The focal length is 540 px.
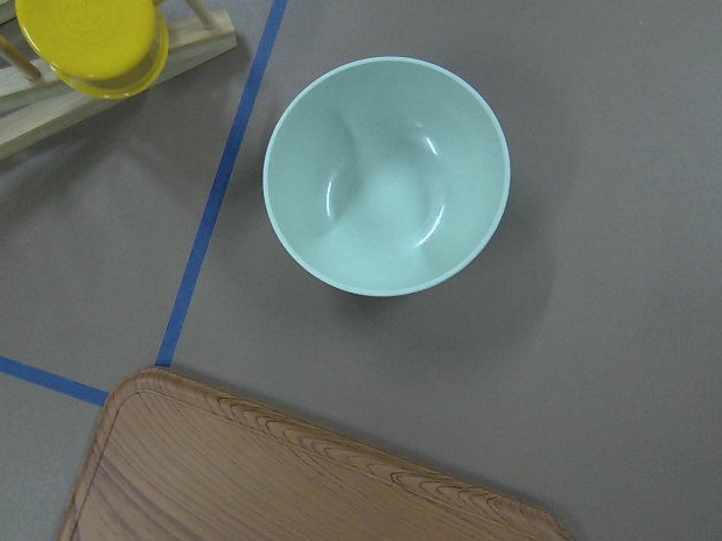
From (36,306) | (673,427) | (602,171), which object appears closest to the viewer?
(673,427)

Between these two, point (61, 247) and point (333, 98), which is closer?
point (333, 98)

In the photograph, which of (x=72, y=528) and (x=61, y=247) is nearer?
(x=72, y=528)

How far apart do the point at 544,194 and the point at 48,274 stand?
0.334 m

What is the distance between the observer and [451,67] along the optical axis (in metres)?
0.359

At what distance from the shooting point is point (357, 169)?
345 mm

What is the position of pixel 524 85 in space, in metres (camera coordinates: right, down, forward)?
(0.106, -0.120, 0.352)

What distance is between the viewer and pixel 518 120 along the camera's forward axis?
349 millimetres

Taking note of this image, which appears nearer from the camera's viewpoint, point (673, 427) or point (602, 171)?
point (673, 427)

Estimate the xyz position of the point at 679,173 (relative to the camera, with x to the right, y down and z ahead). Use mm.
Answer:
(196, -60, 334)

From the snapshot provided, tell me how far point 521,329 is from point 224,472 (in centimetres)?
19.9

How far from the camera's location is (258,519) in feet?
1.043

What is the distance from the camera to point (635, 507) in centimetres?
30.9

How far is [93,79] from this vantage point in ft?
0.963

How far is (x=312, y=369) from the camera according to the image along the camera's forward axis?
0.341 metres

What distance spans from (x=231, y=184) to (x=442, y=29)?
0.176 metres

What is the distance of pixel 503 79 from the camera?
0.355 metres

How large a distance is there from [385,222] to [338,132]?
6.2 cm

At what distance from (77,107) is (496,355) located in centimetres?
32.0

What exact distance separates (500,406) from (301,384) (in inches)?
4.82

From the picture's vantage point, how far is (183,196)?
14.45 inches

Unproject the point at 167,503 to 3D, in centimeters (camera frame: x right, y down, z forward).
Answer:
(-11.7, 14.0, 32.6)

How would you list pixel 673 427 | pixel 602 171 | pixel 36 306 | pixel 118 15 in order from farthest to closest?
pixel 36 306 → pixel 602 171 → pixel 673 427 → pixel 118 15
